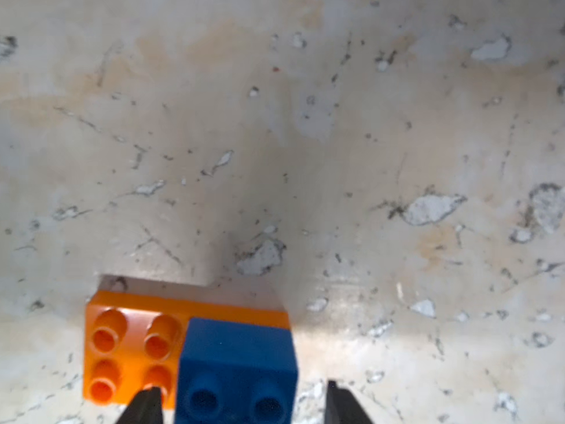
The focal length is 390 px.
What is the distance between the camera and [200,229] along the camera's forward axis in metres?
0.12

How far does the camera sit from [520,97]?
12.3 cm

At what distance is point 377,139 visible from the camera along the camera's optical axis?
121 millimetres

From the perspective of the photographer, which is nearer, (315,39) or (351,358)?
(315,39)

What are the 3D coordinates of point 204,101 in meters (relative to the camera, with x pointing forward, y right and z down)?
(0.112, -0.023, -0.031)

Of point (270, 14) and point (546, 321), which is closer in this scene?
point (270, 14)

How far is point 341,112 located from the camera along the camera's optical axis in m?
0.12

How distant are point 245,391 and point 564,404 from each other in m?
0.12

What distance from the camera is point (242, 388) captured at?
0.09m

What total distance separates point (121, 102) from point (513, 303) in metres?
0.14

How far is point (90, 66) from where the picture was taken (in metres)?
0.10

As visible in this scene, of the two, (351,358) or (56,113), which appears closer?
(56,113)

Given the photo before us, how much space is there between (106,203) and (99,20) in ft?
0.16

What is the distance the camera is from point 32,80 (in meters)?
0.10

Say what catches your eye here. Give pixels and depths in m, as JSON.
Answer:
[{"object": "small blue square plastic brick", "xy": [235, 374], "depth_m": 0.093}, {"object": "orange oblong plastic brick", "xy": [127, 351], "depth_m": 0.111}]

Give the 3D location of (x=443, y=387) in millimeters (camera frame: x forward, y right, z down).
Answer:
(144, 53, 54)

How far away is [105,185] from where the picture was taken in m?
0.11

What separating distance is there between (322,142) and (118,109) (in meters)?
0.06
